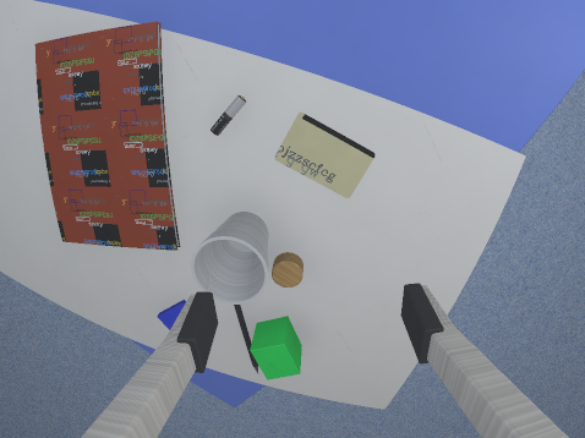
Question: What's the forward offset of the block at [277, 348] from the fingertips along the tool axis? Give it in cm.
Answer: around 19.4 centimeters

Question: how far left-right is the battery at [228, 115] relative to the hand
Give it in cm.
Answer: 7.1 centimeters to the left

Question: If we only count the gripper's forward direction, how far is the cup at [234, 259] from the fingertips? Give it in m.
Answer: around 0.227 meters

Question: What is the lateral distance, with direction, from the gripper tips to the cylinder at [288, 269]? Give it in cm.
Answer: 1.6 centimeters to the left

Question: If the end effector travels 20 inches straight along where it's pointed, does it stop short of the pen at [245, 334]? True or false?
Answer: false

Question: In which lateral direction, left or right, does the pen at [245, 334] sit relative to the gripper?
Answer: left

